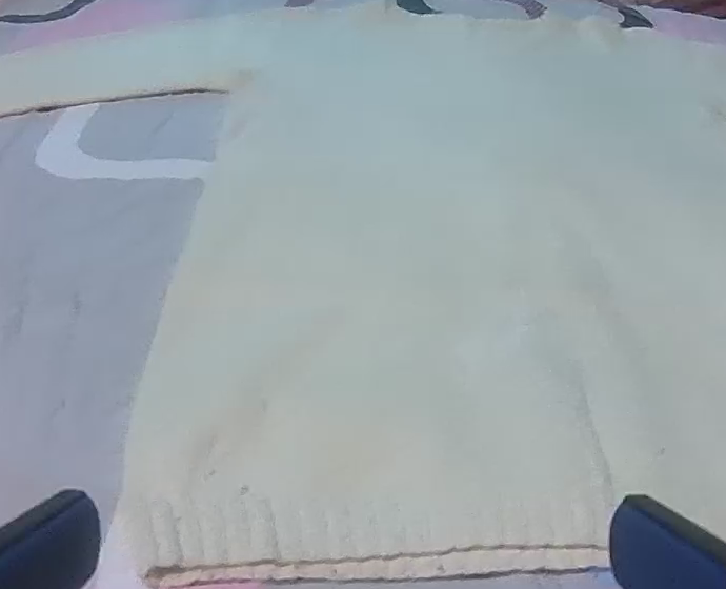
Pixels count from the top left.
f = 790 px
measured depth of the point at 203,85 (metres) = 0.553
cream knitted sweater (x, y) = 463,273
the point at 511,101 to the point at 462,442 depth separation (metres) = 0.243
